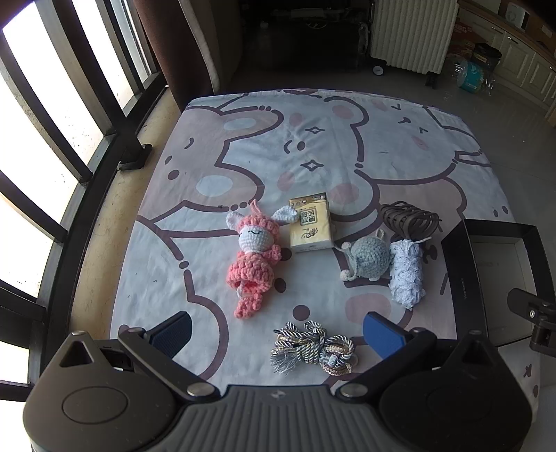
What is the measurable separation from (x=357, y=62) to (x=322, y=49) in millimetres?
161

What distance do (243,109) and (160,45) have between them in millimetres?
258

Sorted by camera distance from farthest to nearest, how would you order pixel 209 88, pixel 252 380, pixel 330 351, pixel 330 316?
pixel 209 88
pixel 330 316
pixel 252 380
pixel 330 351

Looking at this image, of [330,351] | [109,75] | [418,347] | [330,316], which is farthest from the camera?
[109,75]

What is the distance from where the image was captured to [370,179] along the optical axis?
401 mm

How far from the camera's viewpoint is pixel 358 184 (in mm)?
398

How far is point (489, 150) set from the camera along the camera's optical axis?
683 mm

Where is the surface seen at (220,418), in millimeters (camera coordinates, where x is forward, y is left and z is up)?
(49, 13, -37)

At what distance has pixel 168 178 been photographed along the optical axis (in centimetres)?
44.0

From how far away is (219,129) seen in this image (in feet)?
1.590

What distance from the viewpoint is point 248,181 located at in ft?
1.357

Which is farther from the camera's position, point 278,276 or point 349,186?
point 349,186

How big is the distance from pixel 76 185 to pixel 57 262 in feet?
0.552

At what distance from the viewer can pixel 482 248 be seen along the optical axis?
335 millimetres

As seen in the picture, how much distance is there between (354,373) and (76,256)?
47.2 cm

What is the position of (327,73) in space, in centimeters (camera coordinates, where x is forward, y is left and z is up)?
(87.8, -21.3, 75.2)

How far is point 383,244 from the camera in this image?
0.982 ft

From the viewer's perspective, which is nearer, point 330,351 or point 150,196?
point 330,351

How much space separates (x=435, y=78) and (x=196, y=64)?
1050 mm

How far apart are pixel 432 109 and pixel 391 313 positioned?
20.80 inches

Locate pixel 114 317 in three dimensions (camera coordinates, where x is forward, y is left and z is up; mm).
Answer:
(341, 255, -101)

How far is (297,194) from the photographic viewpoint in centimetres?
39.0

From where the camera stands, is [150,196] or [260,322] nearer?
[260,322]
